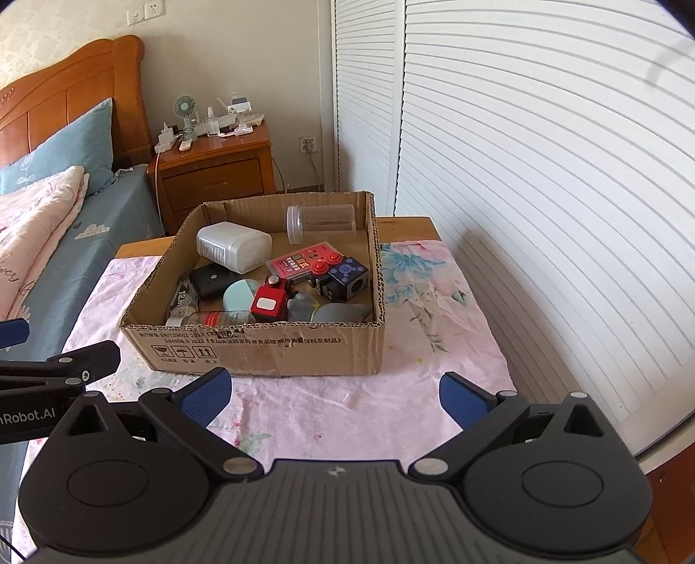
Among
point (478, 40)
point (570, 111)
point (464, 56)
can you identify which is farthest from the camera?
point (464, 56)

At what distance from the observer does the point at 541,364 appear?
41.4 cm

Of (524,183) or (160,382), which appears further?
(524,183)

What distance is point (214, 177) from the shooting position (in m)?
1.074

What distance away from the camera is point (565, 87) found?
246mm

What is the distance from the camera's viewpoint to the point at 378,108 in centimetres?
84.0

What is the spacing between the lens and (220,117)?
114.7cm

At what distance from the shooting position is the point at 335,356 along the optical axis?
0.277 m

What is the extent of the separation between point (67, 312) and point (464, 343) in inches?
28.64

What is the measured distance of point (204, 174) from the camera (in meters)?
1.055

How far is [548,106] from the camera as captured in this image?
28.5cm

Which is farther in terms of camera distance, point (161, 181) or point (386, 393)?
point (161, 181)

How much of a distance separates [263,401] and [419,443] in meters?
0.148

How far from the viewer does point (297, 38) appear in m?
1.083

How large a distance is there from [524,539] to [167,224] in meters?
1.353

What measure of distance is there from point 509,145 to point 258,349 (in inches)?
16.87

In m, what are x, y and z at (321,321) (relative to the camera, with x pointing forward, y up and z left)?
(0.289, -0.022, 0.013)

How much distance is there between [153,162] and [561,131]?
4.055ft

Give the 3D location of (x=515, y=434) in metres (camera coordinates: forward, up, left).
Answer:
(0.075, -0.038, -0.050)

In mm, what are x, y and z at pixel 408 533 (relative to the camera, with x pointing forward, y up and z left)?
(39, -36, -11)

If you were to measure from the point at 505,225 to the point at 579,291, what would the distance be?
166 millimetres

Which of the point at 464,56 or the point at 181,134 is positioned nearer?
the point at 464,56

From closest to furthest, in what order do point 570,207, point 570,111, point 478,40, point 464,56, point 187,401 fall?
1. point 187,401
2. point 570,111
3. point 570,207
4. point 478,40
5. point 464,56
